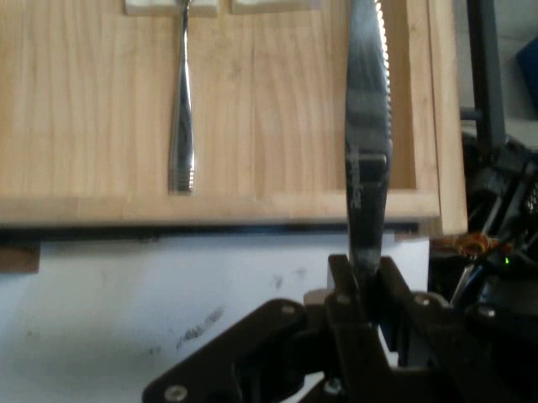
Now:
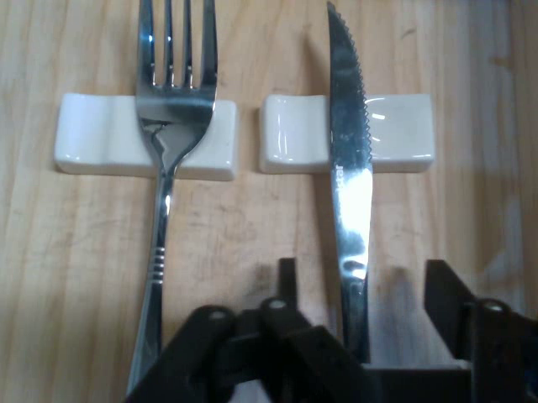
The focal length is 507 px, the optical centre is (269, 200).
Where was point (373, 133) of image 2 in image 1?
out of view
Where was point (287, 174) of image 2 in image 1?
[246, 12]
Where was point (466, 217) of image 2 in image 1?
[341, 32]
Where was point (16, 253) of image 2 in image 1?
[108, 57]
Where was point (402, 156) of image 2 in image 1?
out of view
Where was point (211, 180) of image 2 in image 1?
[205, 17]
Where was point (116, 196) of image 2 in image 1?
[156, 27]
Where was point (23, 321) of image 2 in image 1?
[116, 89]
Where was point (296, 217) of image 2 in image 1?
[252, 35]
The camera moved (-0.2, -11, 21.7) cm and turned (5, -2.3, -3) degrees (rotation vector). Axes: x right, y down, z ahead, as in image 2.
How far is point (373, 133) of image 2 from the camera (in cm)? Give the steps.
In image 1: out of view, so can't triangulate
Depth by eye ≈ 21.8 cm
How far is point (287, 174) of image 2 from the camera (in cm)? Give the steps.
In image 1: (246, 12)
Lens distortion: small
With the camera's turn undone = (246, 12) rotated by (-5, 2.3, 3) degrees = (275, 61)
Disparity in y = 61 − 174 = -113 px
Pixels from centre = 61 − 200 = -139 px
Depth = (focal length × move down − pixels from centre × move ahead) / disparity = (507 × (-11) − (-139) × 21.7) / (-113) = (-5577 − (-3016.3)) / (-113) = -2560.7 / (-113) = 22.7 cm
